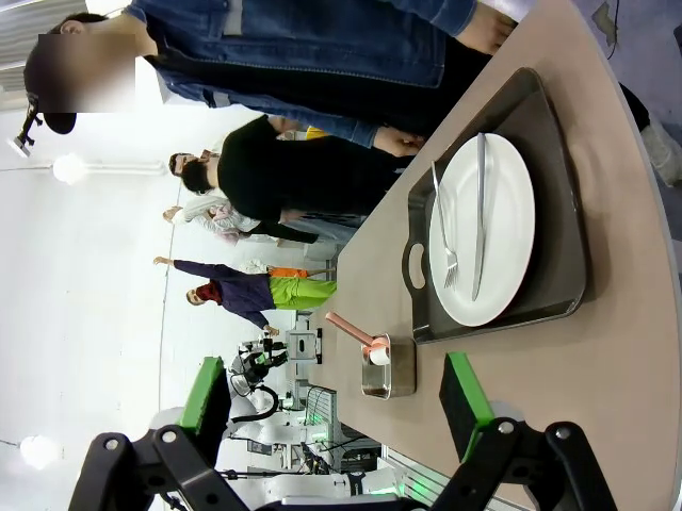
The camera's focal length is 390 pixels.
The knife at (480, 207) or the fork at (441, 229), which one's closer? knife
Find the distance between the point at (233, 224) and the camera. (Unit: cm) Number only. 288.3
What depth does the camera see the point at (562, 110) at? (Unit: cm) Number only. 35.6
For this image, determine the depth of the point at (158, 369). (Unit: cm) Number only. 503.7
